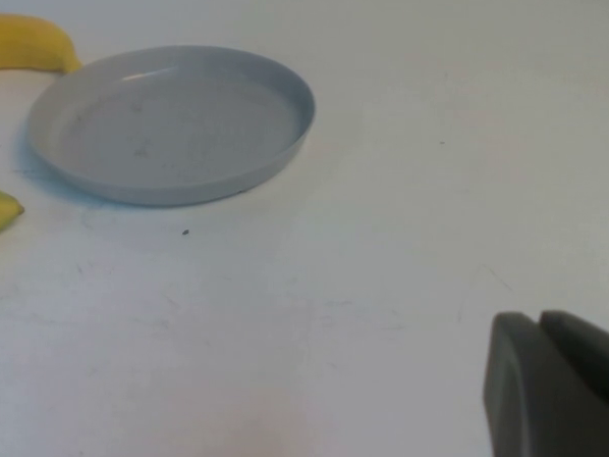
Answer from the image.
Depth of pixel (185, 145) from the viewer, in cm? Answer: Around 42.7 centimeters.
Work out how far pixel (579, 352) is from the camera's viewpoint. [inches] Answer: Around 3.8 inches.
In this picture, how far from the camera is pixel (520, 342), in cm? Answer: Around 10.1 centimeters.
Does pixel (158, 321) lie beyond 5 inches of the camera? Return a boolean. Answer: True
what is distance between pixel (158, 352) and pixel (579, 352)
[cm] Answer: Around 23.0 centimeters.
